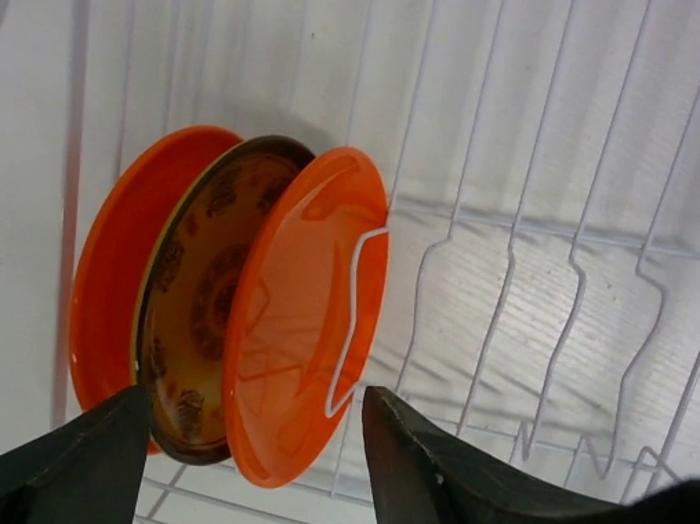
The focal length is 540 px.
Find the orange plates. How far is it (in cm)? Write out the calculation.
Location: (290, 346)
Opposite edges: (258, 486), (350, 148)
Span in pixels = √((350 - 258)² + (486 - 148)²) = 350 px
Real span ≈ 13.9 cm
Depth = focal length · real span / span in pixels = 540 · 13.9 / 350 = 21.4 cm
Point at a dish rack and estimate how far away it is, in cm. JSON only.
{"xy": [546, 276], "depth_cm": 28.6}
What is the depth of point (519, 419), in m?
0.306
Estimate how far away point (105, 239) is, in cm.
18.7
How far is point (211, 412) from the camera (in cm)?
24.2
